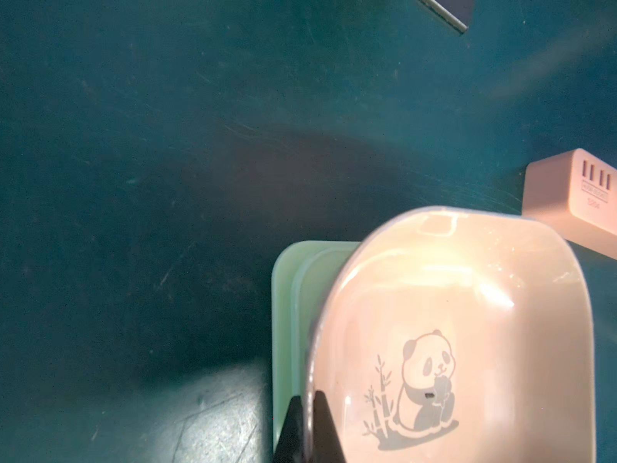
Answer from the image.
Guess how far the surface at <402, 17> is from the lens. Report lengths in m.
approx. 0.183 m
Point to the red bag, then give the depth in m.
not found
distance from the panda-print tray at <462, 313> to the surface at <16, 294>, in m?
approx. 0.214 m
